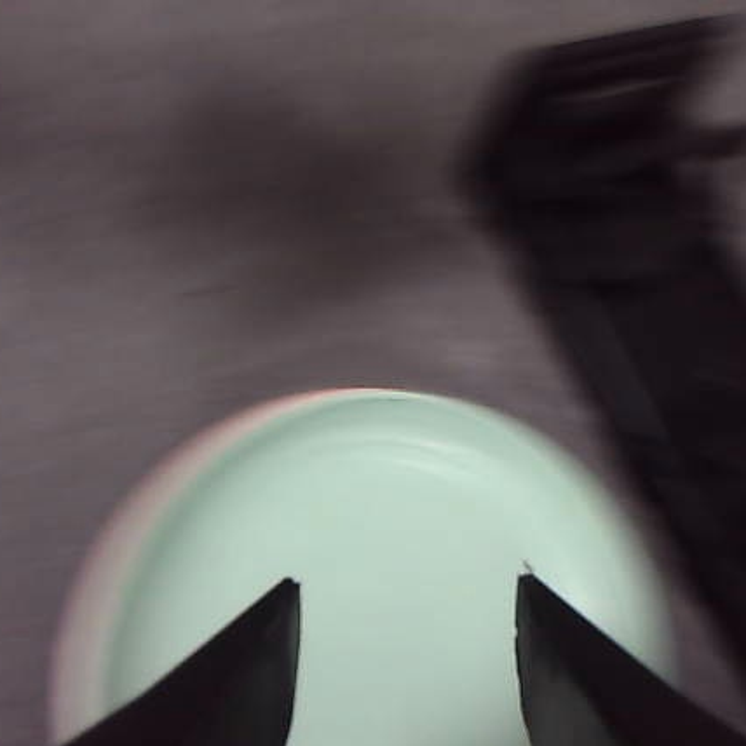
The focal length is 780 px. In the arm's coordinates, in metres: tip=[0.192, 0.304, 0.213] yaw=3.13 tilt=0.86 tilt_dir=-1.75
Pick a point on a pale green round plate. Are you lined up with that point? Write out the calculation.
Pale green round plate: at (405, 504)
Spot straight below the gripper: (301, 726)
Offset right in the image ≈ 0.036 m
Offset up in the image ≈ 0.087 m
Image right, in the arm's axes = (cos(yaw), sin(yaw)) = (cos(3.13), sin(3.13)) = (-1.000, 0.012)
Image up, in the arm's axes = (-sin(yaw), cos(yaw)) = (-0.012, -1.000)
Move = offset right * image right + offset up * image up = 0.036 * (-1.000, 0.012) + 0.087 * (-0.012, -1.000) = (-0.037, -0.087) m
Goal = tip + move = (0.192, 0.304) + (-0.037, -0.087) = (0.155, 0.217) m
Distance to move = sqrt((-0.037)^2 + (-0.087)^2) = 0.095 m
Lined up (within 0.02 m)? 0.095 >= 0.02, so no
